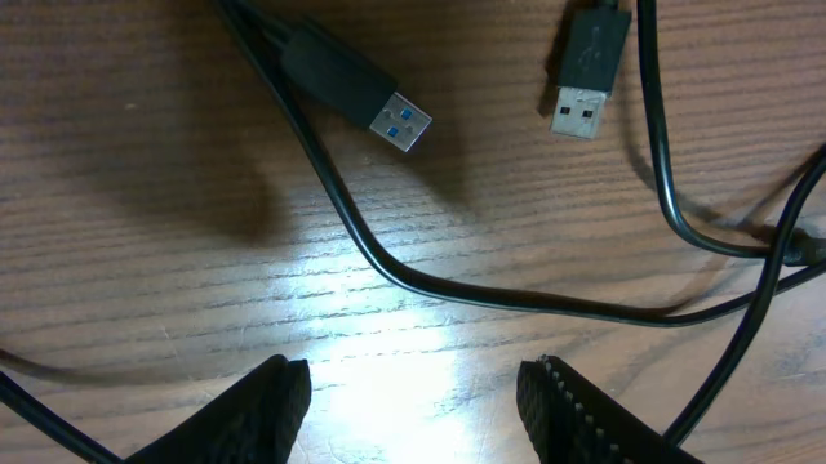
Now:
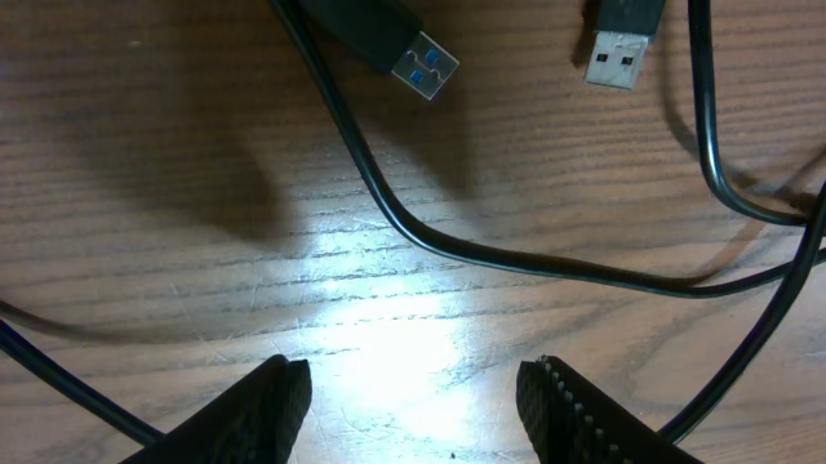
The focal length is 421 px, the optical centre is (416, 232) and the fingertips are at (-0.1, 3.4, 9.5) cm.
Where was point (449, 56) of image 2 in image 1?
[422, 112]
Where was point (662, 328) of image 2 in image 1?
[640, 356]
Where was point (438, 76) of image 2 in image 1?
[412, 131]
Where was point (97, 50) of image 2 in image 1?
[95, 113]
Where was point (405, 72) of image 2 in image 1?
[382, 128]
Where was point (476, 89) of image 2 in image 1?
[450, 139]
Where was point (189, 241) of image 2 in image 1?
[179, 286]
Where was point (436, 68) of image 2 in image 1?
[411, 124]
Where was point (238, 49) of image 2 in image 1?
[226, 109]
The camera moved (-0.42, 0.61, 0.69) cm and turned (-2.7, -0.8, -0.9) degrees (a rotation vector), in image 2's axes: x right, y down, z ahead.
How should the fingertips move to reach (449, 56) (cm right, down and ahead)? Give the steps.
Same point in image 1: (422, 112)
Lens distortion: small
Corrected for the turn = (422, 112) rotated by (2.7, 0.8, 0.9) degrees = (430, 90)
Shift in y = 90 - 56 = 34 px
Pixels from centre = 90 - 232 = -142 px
Depth = (focal length * move down - pixels from centre * move ahead) / shift = (421 * 0.61 - (-142) * 0.69) / 34 = (256.81 - (-97.98)) / 34 = 354.79 / 34 = 10.4 cm
Right of the camera = (x - centre x) * depth / focal length = (449 - 416) * 10.4 / 421 = 0.8 cm
Down from the camera = (y - centre y) * depth / focal length = (56 - 232) * 10.4 / 421 = -4.3 cm
Offset = (right, down, depth) - fingertips = (0.8, -4.3, 10.4) - (-0.1, 3.4, 9.5) = (0.9, -7.7, 0.9) cm
Would closing now pinch that exact spot? no
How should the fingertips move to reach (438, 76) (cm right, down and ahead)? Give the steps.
Same point in image 1: (412, 131)
Lens distortion: small
Corrected for the turn = (412, 131) rotated by (2.7, 0.8, 0.9) degrees = (420, 110)
Shift in y = 110 - 76 = 34 px
Pixels from centre = 110 - 232 = -122 px
Depth = (focal length * move down - pixels from centre * move ahead) / shift = (421 * 0.61 - (-122) * 0.69) / 34 = (256.81 - (-84.18)) / 34 = 340.99 / 34 = 10.0 cm
Right of the camera = (x - centre x) * depth / focal length = (438 - 416) * 10.0 / 421 = 0.5 cm
Down from the camera = (y - centre y) * depth / focal length = (76 - 232) * 10.0 / 421 = -3.7 cm
Offset = (right, down, depth) - fingertips = (0.5, -3.7, 10.0) - (-0.1, 3.4, 9.5) = (0.6, -7.1, 0.5) cm
Would closing now pinch that exact spot? no
